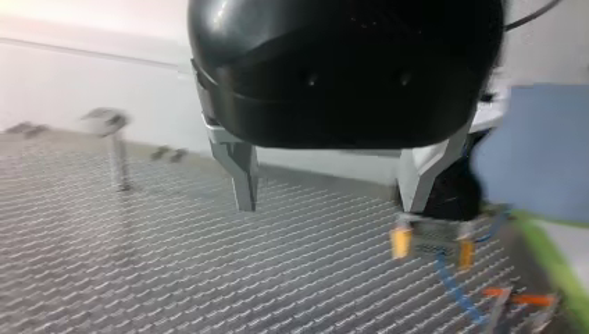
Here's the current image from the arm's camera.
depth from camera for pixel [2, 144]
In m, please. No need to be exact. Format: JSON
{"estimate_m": 0.64}
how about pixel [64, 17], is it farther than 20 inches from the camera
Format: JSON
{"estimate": true}
